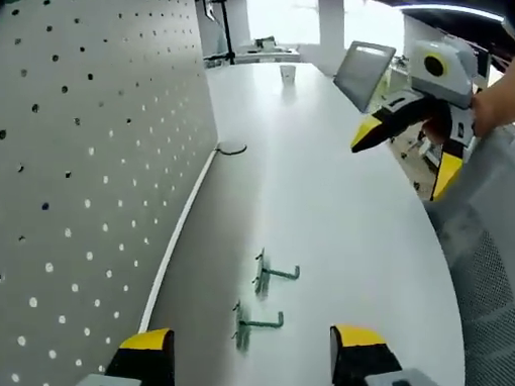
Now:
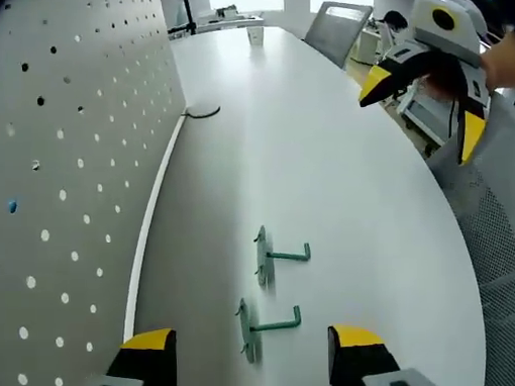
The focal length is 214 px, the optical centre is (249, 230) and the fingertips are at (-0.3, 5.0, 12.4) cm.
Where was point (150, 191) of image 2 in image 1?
[177, 220]
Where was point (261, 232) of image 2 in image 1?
[262, 253]
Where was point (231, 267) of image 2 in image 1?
[235, 277]
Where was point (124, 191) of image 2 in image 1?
[142, 209]
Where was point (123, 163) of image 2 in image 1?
[144, 184]
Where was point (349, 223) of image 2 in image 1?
[338, 253]
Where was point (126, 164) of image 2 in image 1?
[147, 185]
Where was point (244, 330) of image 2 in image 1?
[237, 322]
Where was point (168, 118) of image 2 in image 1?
[200, 153]
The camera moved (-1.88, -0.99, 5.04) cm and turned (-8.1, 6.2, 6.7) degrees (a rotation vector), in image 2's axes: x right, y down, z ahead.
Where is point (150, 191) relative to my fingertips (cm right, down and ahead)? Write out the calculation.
In image 1: (177, 220)
Lens distortion: small
Corrected for the turn = (177, 220) rotated by (8.1, -6.2, -6.7) degrees = (146, 199)
Disparity in y = 199 - 191 = 8 px, too small to triangulate
Depth by eye ≈ 20.0 cm
Right of the camera ≈ -10.1 cm
Down from the camera ≈ -4.0 cm
Offset = (right, down, depth) - fingertips = (-10.1, -4.0, 20.0) - (-0.3, 5.0, 12.4) = (-9.8, -9.0, 7.6) cm
Would the fingertips close on that exact spot? no
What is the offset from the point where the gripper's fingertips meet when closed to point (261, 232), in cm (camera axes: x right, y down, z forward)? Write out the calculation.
In image 1: (262, 253)
Lens distortion: small
Corrected for the turn = (262, 253) rotated by (8.1, -6.2, -6.7) degrees = (240, 222)
Disparity in x = 240 - 261 = -21 px
Pixels from centre = 240 - 249 = -9 px
Depth = (focal length × move right - pixels from centre × move ahead) / disparity = (214 × (-1.88) - (-9) × 5.04) / (-21) = (-402.32 - (-45.36)) / (-21) = -356.96 / (-21) = 17.0 cm
Right of the camera = (x - centre x) × depth / focal length = (261 - 249) × 17.0 / 214 = 1.0 cm
Down from the camera = (y - centre y) × depth / focal length = (232 - 230) × 17.0 / 214 = 0.2 cm
Offset = (right, down, depth) - fingertips = (1.0, 0.2, 17.0) - (-0.3, 5.0, 12.4) = (1.3, -4.8, 4.6) cm
Would the fingertips close on that exact spot? no
